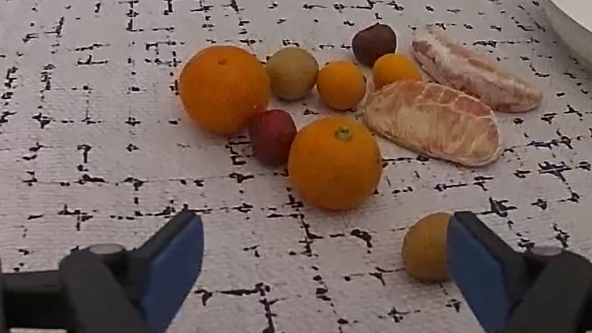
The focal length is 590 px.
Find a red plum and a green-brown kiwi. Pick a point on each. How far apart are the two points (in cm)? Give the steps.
Red plum: pixel (273, 135), depth ≈ 24.8 cm
Green-brown kiwi: pixel (292, 71), depth ≈ 28.8 cm
Difference across the image ≈ 2.9 cm
Depth difference = 28.8 - 24.8 = 4.0 cm
Straight-line distance = √(difference across the image² + depth difference²) = √(2.9² + 4.0²) = 4.9 cm
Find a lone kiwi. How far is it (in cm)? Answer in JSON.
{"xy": [427, 248], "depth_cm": 20.4}
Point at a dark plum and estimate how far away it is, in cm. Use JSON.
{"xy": [374, 43], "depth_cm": 32.8}
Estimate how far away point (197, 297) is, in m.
0.191
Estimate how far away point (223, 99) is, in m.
0.251
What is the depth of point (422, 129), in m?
0.275
